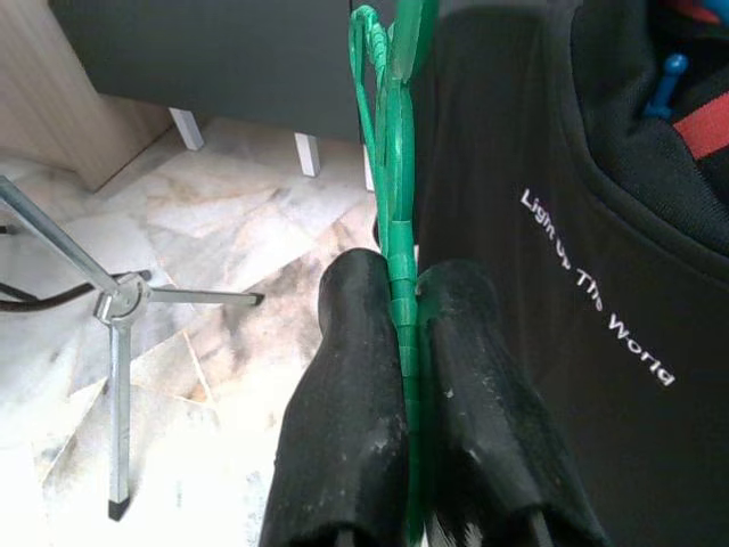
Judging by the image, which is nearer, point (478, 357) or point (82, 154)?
point (478, 357)

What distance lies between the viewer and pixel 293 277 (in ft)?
3.32

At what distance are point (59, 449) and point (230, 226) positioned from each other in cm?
57.6

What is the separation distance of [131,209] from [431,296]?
1.27 metres

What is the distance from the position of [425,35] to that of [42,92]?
4.131 ft

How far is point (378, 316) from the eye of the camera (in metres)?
0.08

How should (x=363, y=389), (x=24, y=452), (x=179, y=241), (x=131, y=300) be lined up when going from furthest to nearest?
(x=179, y=241) > (x=24, y=452) > (x=131, y=300) > (x=363, y=389)

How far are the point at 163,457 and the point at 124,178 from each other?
826 mm

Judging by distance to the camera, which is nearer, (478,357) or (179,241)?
(478,357)

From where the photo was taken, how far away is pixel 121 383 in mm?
672

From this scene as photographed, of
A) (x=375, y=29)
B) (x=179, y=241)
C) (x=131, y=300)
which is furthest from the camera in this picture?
(x=179, y=241)

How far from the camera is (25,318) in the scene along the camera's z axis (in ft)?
3.23

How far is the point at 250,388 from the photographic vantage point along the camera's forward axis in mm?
852

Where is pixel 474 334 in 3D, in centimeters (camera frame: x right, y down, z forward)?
(1.7, 0.9, 7.0)

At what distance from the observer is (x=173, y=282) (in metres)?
1.02

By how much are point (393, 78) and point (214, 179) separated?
4.043 feet

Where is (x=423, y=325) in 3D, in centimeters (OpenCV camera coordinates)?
(1.1, 0.8, 8.2)

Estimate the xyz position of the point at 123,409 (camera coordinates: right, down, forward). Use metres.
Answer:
(-0.360, 0.198, 0.686)

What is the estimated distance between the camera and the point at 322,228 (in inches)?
43.30

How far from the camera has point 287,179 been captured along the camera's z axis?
47.93 inches

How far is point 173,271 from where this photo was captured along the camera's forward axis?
1.04 meters

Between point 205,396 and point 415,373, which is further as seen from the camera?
point 205,396

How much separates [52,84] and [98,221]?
328mm
